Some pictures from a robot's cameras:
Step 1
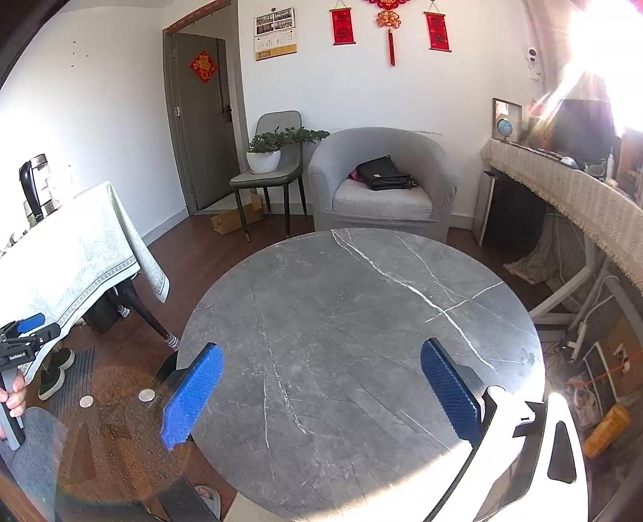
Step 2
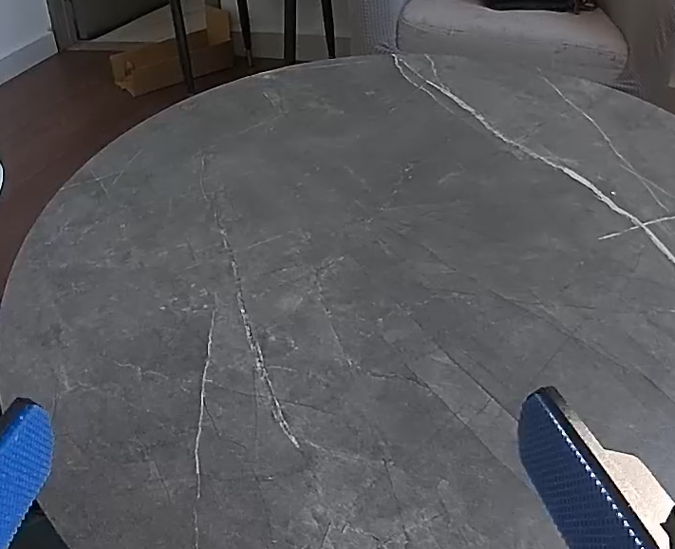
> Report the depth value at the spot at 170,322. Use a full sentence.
The depth of the spot at 170,322 is 24.9 cm.
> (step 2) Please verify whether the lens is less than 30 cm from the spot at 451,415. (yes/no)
yes
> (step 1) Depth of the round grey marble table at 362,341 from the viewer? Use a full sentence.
The scene depth at the round grey marble table at 362,341 is 26.9 cm.
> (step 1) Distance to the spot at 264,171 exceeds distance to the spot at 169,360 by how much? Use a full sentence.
The difference in camera distance, the spot at 264,171 minus the spot at 169,360, is 92.2 cm.
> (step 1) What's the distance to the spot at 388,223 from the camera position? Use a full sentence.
In camera coordinates, the spot at 388,223 has a depth of 112.3 cm.
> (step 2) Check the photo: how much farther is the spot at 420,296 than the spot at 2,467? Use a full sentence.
Depth-wise, the spot at 420,296 exceeds the spot at 2,467 by 17.3 cm.
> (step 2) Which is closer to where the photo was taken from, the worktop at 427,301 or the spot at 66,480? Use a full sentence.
Out of the worktop at 427,301 and the spot at 66,480, closest to the camera is the spot at 66,480.
